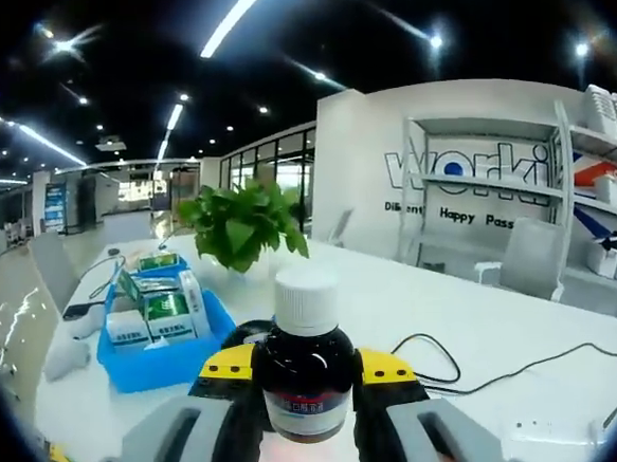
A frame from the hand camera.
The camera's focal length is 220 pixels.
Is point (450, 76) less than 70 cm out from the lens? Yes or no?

no

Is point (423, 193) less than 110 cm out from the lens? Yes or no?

no

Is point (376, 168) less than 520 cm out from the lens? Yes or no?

yes

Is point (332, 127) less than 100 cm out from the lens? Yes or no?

no

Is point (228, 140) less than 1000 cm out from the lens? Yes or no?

yes

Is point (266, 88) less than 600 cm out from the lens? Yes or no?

yes

